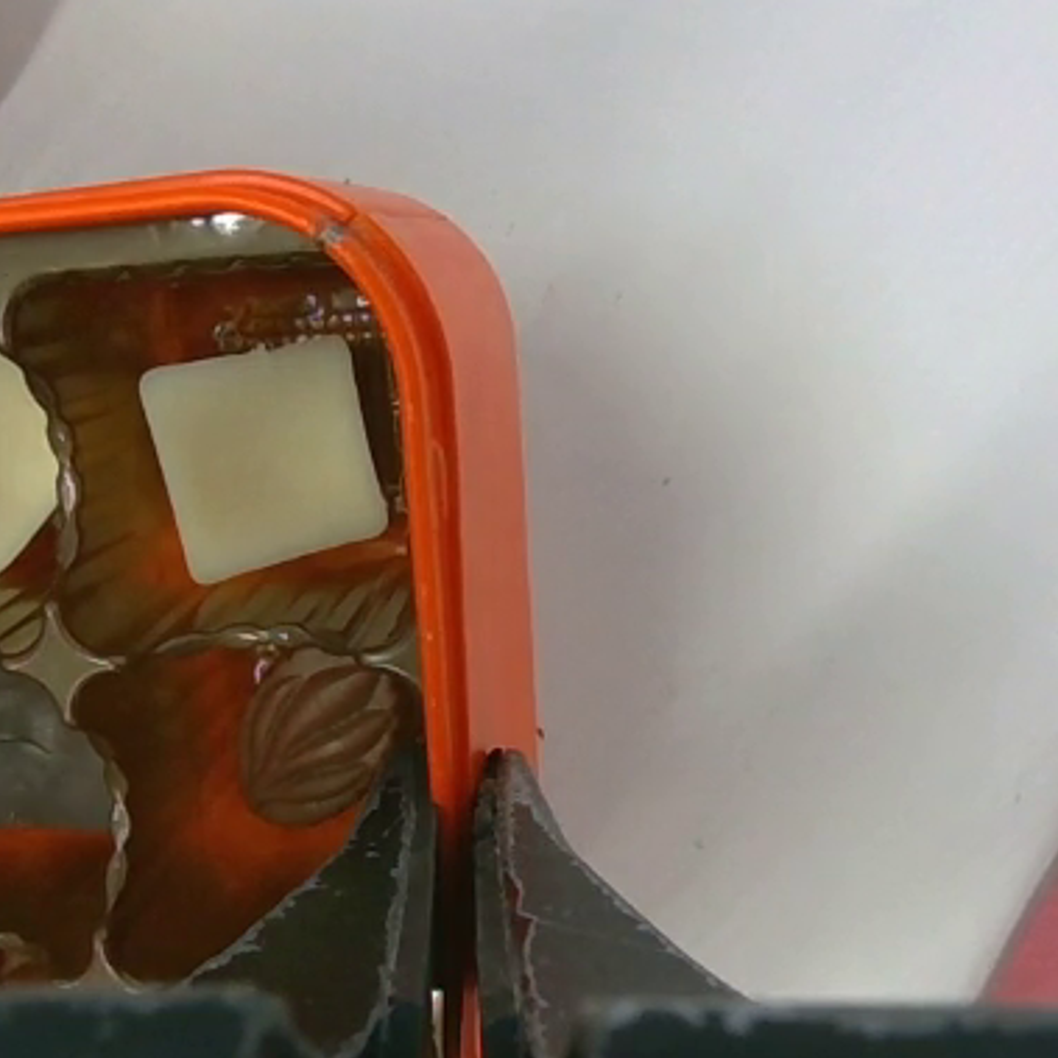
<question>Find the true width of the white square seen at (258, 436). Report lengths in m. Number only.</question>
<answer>0.026</answer>
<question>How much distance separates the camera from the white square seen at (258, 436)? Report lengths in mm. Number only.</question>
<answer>154</answer>
